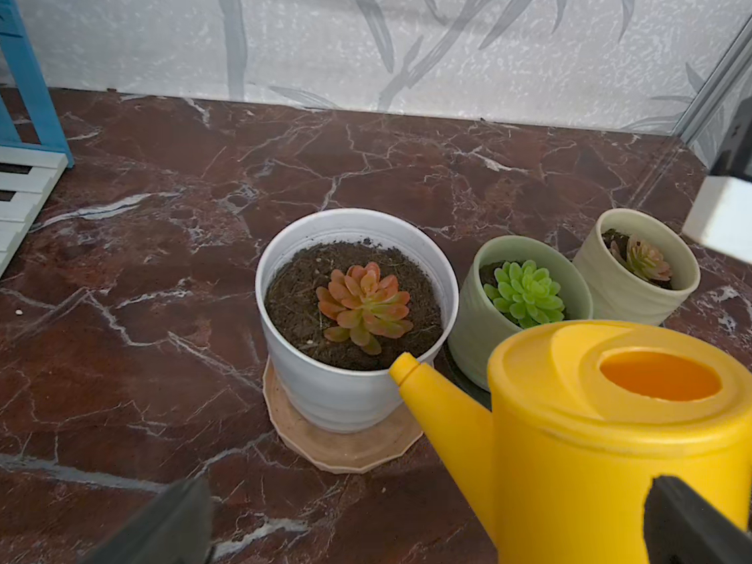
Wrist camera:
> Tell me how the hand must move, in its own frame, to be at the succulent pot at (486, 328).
right: 49 mm; down: 121 mm; forward: 220 mm
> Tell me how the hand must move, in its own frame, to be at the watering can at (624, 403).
right: 66 mm; down: 21 mm; forward: 47 mm
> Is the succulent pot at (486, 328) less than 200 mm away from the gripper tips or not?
no
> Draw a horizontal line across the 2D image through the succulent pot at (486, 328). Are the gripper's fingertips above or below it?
below
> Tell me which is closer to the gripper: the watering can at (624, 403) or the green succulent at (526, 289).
the watering can
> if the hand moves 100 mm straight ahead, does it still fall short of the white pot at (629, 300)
yes
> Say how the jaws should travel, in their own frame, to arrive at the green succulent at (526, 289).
right: 84 mm; down: 104 mm; forward: 246 mm
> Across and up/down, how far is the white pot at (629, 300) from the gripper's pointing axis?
right: 186 mm; down: 135 mm
